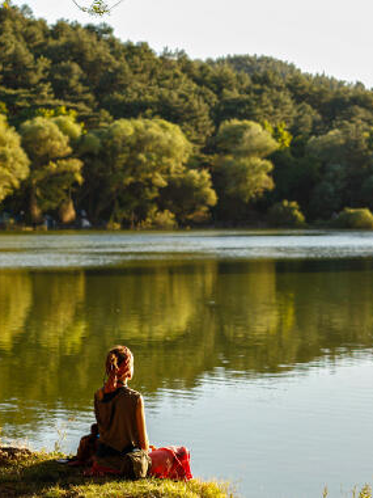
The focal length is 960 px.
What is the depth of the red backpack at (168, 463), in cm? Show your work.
Endpoints: (150, 463), (190, 463)
Actual size ≈ 30.5 cm
Size in the image = 190 - 150 = 40 px
Distance = focal length * actual size / size in the image = 960 * 30.5 / 40 = 732.0 cm
